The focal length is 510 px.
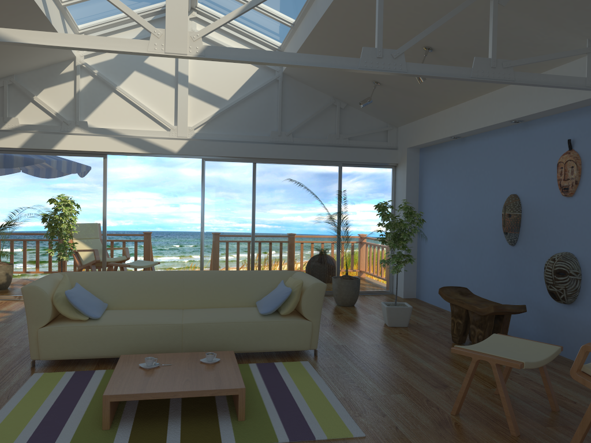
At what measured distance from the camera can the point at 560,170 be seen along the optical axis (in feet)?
15.1

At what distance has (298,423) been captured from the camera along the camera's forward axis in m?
3.01

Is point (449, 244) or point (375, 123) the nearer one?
point (449, 244)

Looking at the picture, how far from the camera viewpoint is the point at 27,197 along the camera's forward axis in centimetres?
681

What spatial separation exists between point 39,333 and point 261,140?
4.25 meters

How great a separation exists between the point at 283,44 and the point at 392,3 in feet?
9.66

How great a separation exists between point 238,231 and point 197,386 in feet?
14.5

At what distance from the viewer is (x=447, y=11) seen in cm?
426

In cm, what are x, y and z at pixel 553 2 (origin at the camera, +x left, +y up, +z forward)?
(-183, 156, 363)

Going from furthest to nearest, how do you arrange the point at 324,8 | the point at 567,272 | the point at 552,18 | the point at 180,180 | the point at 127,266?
the point at 180,180, the point at 127,266, the point at 324,8, the point at 567,272, the point at 552,18

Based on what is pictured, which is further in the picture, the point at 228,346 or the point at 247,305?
the point at 247,305

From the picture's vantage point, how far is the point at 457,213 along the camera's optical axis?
21.1 feet

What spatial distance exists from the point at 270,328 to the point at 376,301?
3233 millimetres

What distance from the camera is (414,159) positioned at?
24.5 feet

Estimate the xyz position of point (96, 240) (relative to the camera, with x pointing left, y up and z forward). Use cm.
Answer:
(273, -26, 701)

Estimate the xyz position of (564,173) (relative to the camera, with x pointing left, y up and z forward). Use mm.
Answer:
(-2382, 421, 4527)

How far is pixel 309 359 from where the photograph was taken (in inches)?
171

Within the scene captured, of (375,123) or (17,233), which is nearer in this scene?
(17,233)

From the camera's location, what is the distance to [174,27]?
10.7 feet

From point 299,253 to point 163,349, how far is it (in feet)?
12.0

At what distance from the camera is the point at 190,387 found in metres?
3.01

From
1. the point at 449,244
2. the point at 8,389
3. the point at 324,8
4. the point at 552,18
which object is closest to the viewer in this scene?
the point at 8,389

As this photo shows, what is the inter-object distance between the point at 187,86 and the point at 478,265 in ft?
14.8
